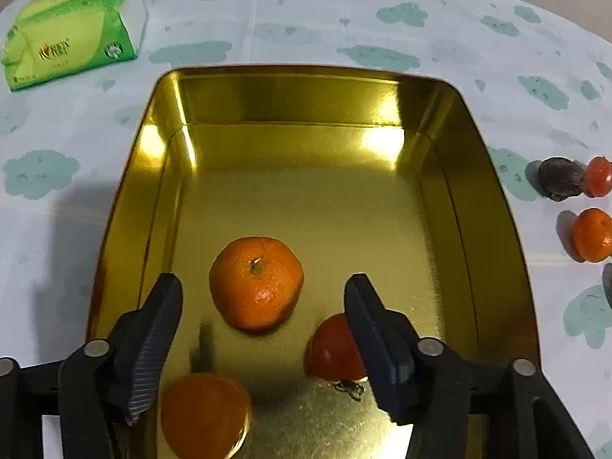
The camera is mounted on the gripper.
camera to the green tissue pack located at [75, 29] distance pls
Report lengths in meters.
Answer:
0.224 meters
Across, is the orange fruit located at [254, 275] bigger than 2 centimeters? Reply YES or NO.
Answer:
YES
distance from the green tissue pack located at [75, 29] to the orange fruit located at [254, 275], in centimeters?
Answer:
24.0 centimeters
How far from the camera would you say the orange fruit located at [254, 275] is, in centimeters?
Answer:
13.5 centimeters
